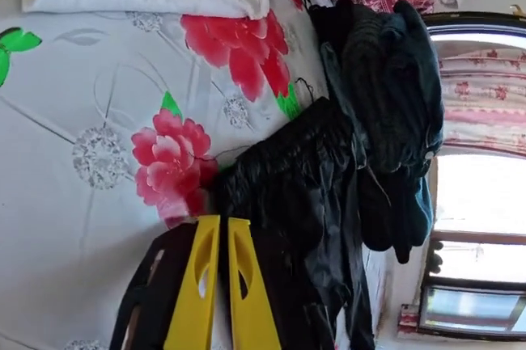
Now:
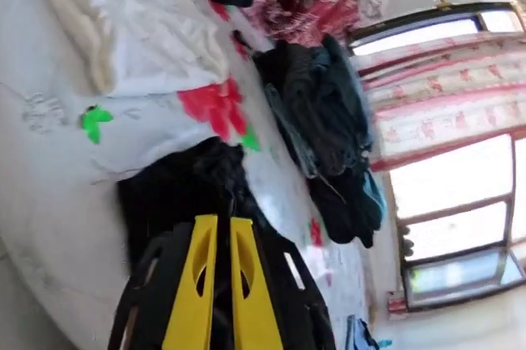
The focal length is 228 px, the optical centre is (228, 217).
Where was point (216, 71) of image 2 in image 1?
[251, 1]
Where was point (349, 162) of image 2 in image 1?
[407, 160]
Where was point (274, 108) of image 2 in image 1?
[328, 74]
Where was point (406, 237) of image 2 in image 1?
[437, 252]
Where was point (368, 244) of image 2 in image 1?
[403, 259]
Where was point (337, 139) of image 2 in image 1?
[400, 128]
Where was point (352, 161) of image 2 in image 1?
[410, 159]
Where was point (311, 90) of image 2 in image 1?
[380, 58]
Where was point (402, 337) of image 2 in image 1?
out of view
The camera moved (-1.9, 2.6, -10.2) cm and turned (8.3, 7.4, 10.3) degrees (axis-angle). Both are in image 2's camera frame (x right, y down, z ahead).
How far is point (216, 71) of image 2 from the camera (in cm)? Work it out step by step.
Match in image 1: (251, 1)
Lens distortion: too large to triangulate
Depth: about 30.3 cm
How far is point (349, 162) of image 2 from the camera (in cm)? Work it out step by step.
Match in image 1: (407, 160)
Lens distortion: too large to triangulate
Depth: about 56.2 cm
